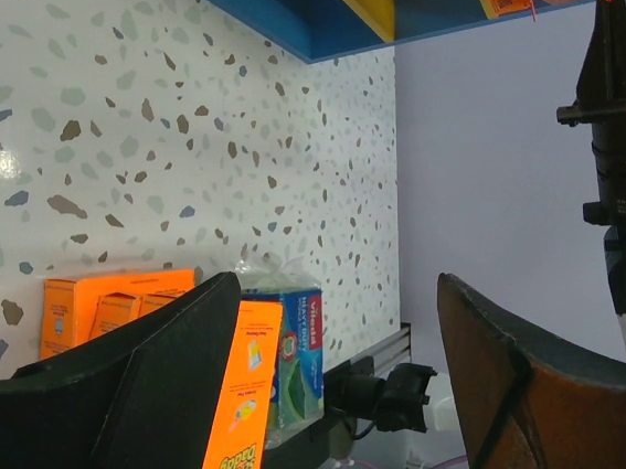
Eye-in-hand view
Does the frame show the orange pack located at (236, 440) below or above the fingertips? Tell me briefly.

The orange pack located at (236, 440) appears below the fingertips in the frame.

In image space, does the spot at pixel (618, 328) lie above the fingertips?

No.

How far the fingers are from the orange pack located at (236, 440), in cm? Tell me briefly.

22.9 cm away.

